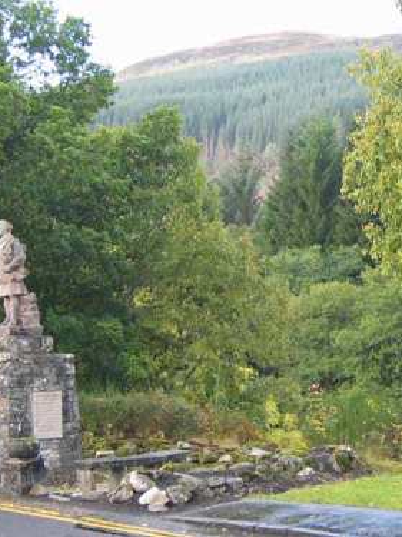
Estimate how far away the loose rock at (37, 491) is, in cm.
1632.8
